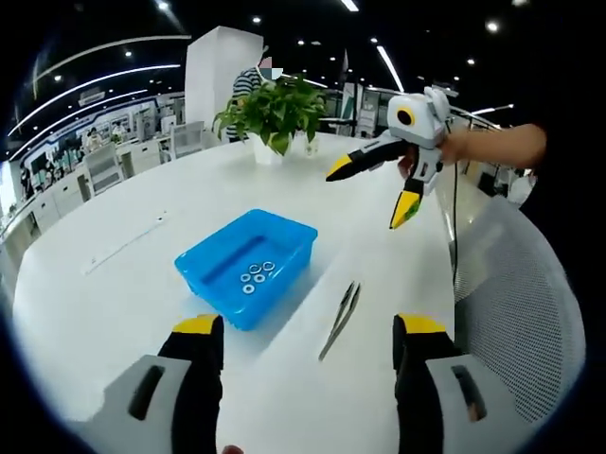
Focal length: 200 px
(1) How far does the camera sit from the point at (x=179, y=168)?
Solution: 716 millimeters
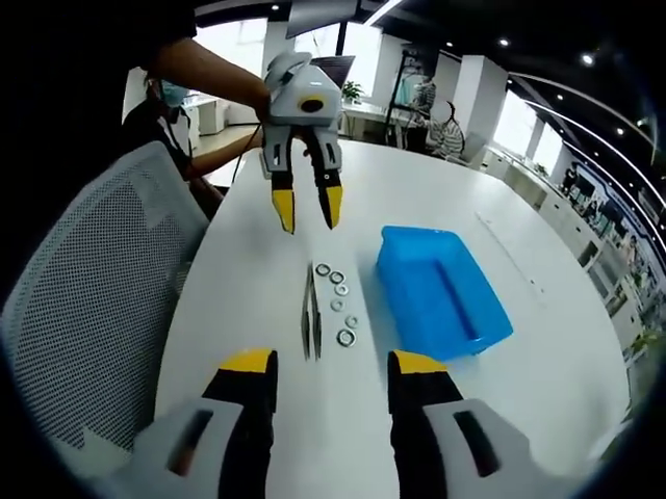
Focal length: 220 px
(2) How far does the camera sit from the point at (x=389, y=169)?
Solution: 576 millimeters
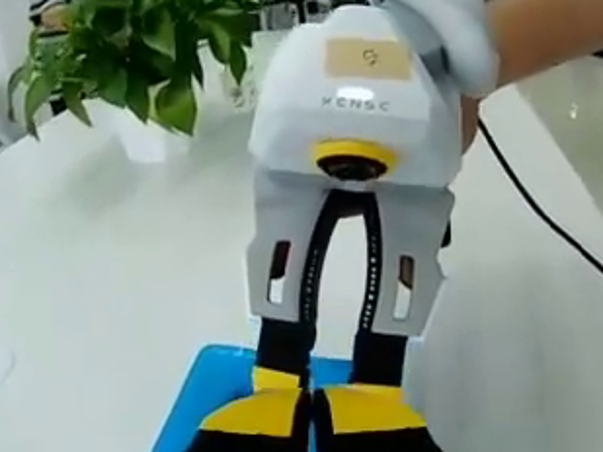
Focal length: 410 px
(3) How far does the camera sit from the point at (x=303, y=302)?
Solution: 172 millimeters
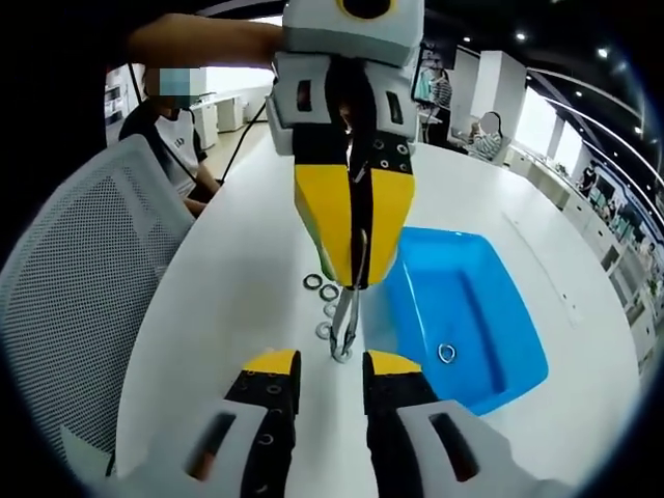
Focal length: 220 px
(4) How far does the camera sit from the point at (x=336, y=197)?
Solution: 79 millimeters
